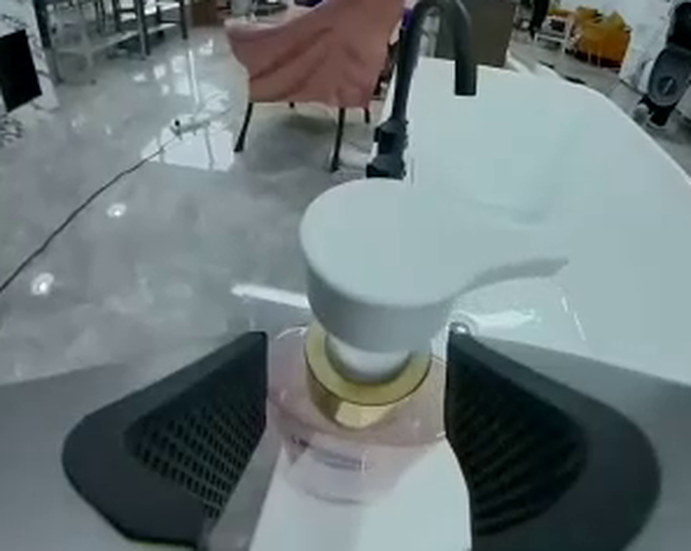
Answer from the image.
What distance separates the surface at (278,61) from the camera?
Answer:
1.21 meters.
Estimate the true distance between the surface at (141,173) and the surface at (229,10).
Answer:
~3.64 meters
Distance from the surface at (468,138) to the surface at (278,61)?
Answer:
Somewhere around 0.82 meters.
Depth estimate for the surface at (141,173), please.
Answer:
I'd estimate 1.44 meters.
